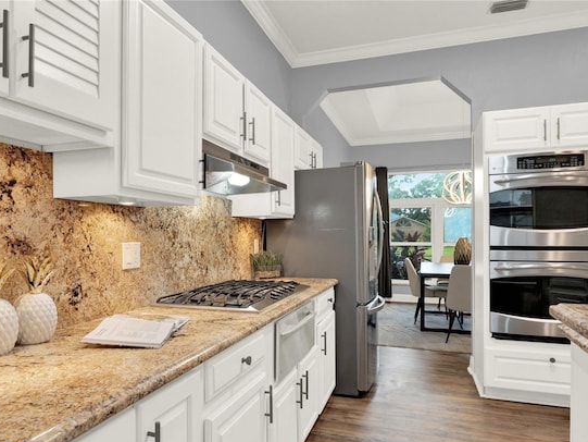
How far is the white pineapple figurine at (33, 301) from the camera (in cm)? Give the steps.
Opposite edges: (31, 256), (39, 343)
Actual size ≈ 26.5 cm
Size in pixels = √((39 - 31)² + (343 - 256)²) = 87 px
Focal length ≈ 420 px
Depth = focal length × actual size / size in pixels = 420 × 26.5 / 87 = 127.9 cm
